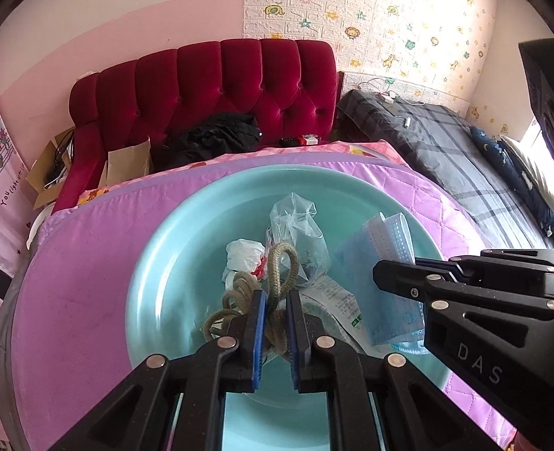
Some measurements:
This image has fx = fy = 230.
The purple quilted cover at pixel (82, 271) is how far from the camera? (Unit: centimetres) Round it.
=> About 23 cm from the camera.
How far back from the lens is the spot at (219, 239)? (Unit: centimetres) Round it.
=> About 23 cm.
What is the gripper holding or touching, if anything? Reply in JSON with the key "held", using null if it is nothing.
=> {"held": null}
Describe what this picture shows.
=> A black robotic gripper is over a pale turquoise basin holding crumpled plastic, paper and a looped brown strap, set on a purple-covered bed with a red tufted headboard.
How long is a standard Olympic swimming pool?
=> An Olympic swimming pool is 50 metres long.
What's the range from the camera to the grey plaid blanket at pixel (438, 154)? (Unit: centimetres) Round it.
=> It's 87 cm away.
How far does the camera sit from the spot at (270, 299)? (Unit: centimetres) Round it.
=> Roughly 12 cm from the viewpoint.
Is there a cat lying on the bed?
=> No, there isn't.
